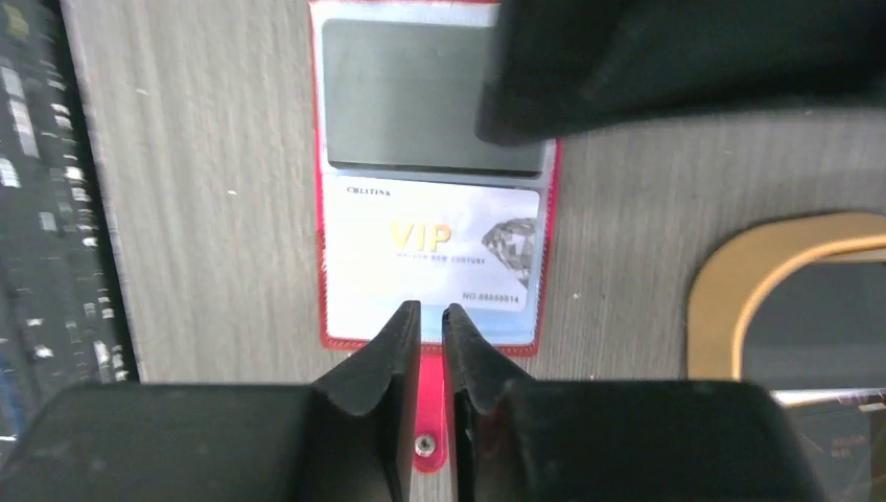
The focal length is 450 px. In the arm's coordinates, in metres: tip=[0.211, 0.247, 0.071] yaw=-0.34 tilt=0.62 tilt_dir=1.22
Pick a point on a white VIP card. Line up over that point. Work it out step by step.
White VIP card: pixel (432, 243)
Spot straight below the gripper: (428, 269)
Offset right in the image ≈ 0.001 m
Offset up in the image ≈ 0.011 m
Image right, in the arm's axes = (cos(yaw), sin(yaw)) = (cos(-0.34), sin(-0.34)) = (0.943, -0.333)
Image up, in the arm's axes = (-sin(yaw), cos(yaw)) = (0.333, 0.943)
Move = offset right · image right + offset up · image up = 0.001 · (0.943, -0.333) + 0.011 · (0.333, 0.943) = (0.005, 0.010) m
New position = tip + move = (0.211, 0.247) + (0.005, 0.010) = (0.216, 0.257) m
Length of the move = √(0.005² + 0.010²) = 0.011 m
Lined up before moving (within 0.02 m)? 0.011 < 0.02, so yes
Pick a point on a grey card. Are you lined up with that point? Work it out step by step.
Grey card: pixel (404, 68)
Spot straight below the gripper: (428, 269)
Offset right in the image ≈ -0.009 m
Offset up in the image ≈ 0.080 m
Image right, in the arm's axes = (cos(yaw), sin(yaw)) = (cos(-0.34), sin(-0.34)) = (0.943, -0.333)
Image up, in the arm's axes = (-sin(yaw), cos(yaw)) = (0.333, 0.943)
Move = offset right · image right + offset up · image up = -0.009 · (0.943, -0.333) + 0.080 · (0.333, 0.943) = (0.018, 0.078) m
New position = tip + move = (0.211, 0.247) + (0.018, 0.078) = (0.229, 0.325) m
Length of the move = √(0.018² + 0.078²) = 0.080 m
Lined up (within 0.02 m)? 0.080 ≥ 0.02, so no
